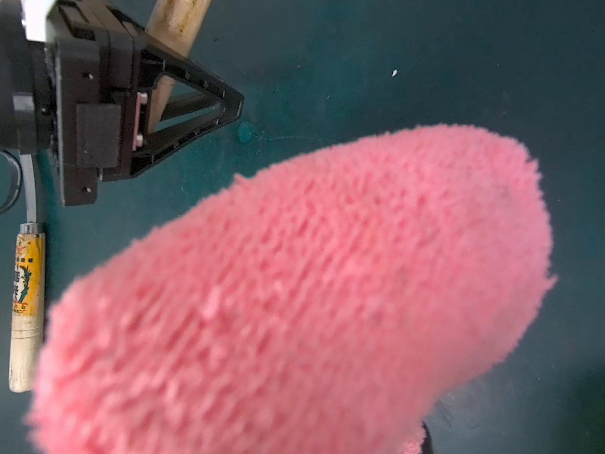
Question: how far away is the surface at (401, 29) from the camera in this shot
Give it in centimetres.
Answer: ~23.1 centimetres.

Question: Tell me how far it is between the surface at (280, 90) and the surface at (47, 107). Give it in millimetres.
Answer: ~164 millimetres.

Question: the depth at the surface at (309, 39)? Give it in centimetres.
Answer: ~23.9 centimetres.

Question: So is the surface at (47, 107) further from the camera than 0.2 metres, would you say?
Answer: No.

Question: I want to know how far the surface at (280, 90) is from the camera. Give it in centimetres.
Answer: ~24.5 centimetres.

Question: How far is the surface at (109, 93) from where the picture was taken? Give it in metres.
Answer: ~0.114 metres.

